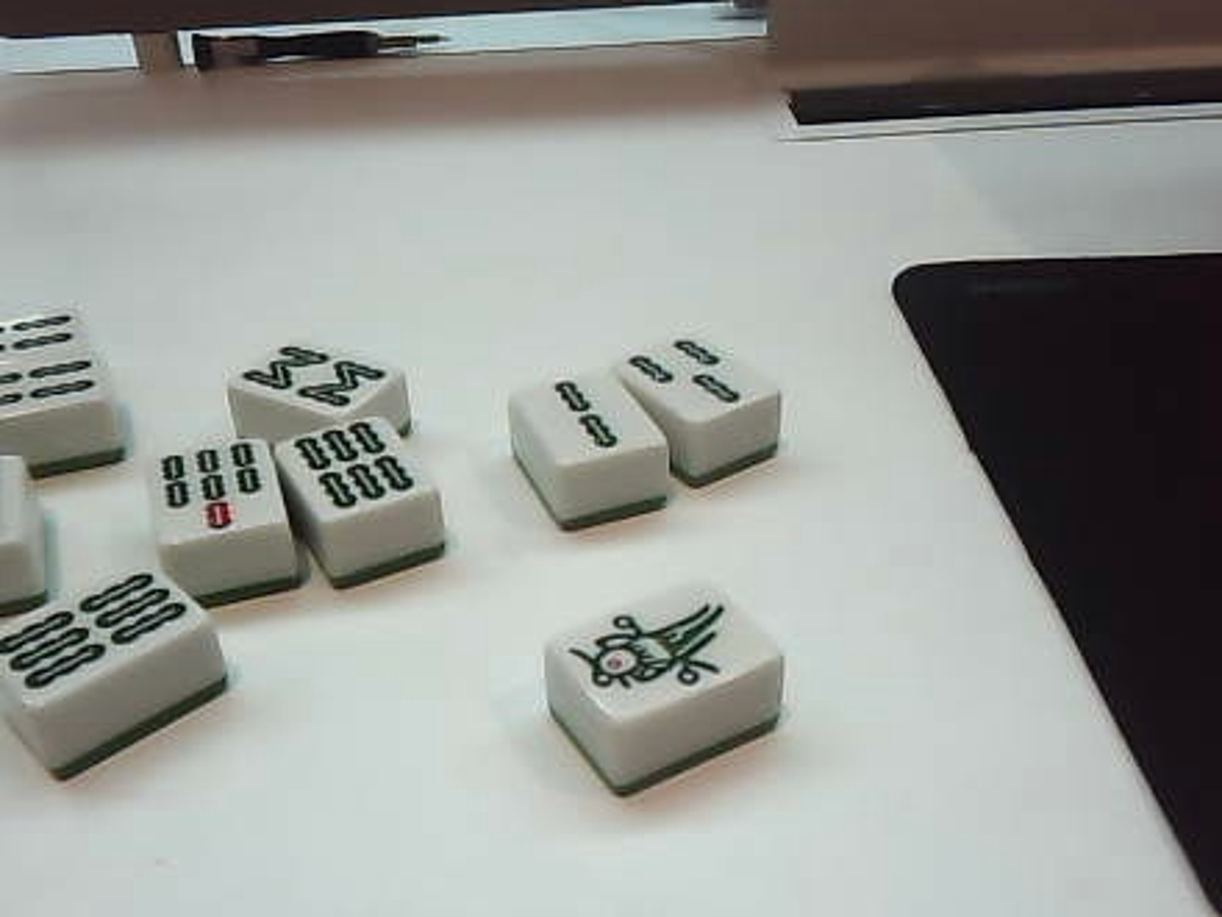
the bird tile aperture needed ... 48 millimeters.
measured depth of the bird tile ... 260 millimeters.
